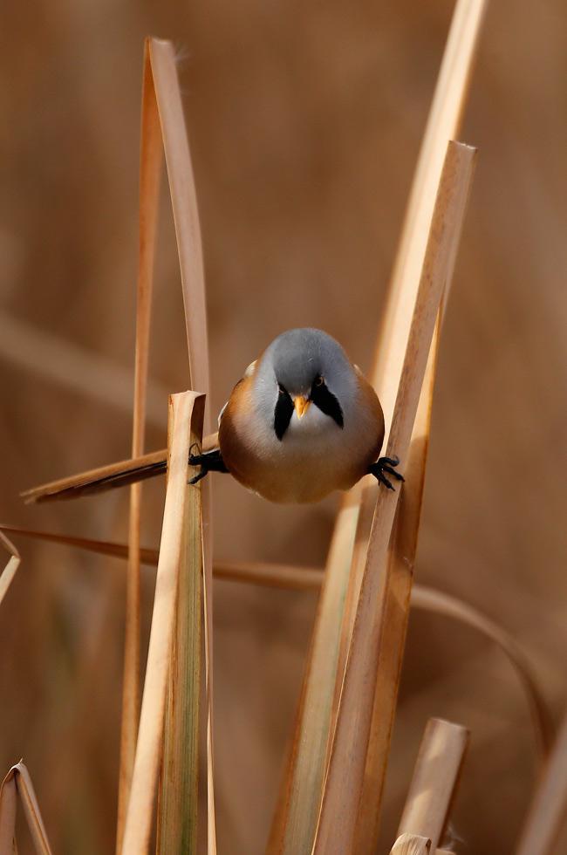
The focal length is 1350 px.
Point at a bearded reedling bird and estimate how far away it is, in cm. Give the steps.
Pixel: (301, 422)
Edge pixels: (191, 482), (372, 389)
Size in the image = sqrt((372 - 191)^2 + (482 - 389)^2) = 203 px
Physical size: about 7.0 cm
Depth = focal length * physical size / size in the image = 1350 * 7.0 / 203 = 46.6 cm
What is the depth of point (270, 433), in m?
0.47
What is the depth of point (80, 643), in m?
0.62
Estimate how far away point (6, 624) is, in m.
0.62
